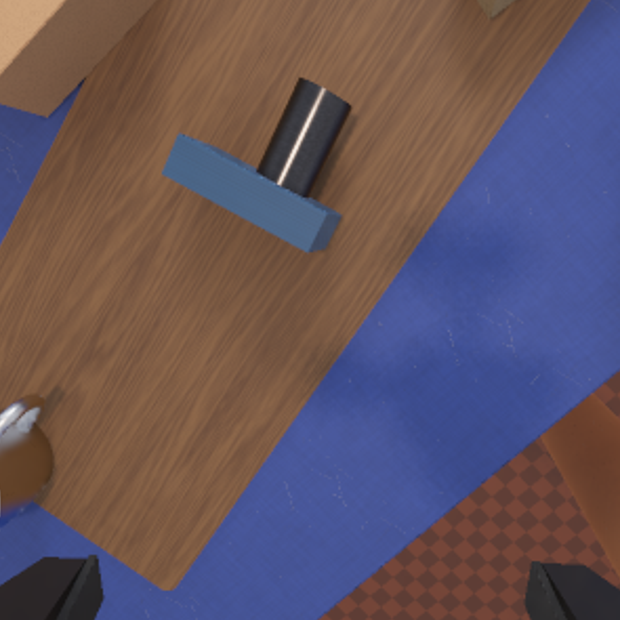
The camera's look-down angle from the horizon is 78 deg.
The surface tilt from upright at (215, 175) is 90 deg.
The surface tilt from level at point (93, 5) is 90 deg.
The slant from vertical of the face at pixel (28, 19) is 89 deg.
